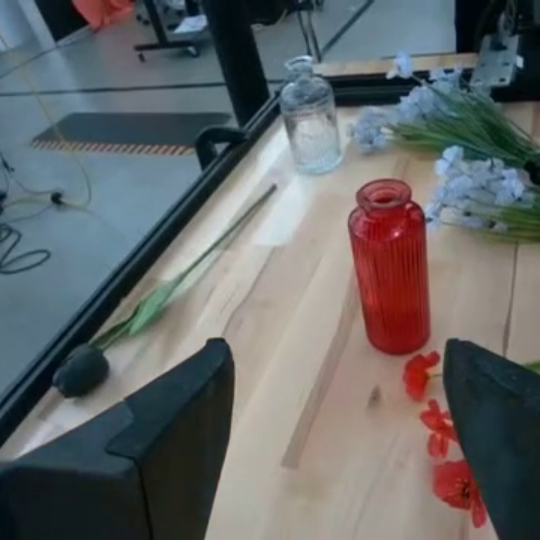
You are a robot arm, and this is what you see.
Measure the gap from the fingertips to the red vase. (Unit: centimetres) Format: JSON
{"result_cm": 21.3}
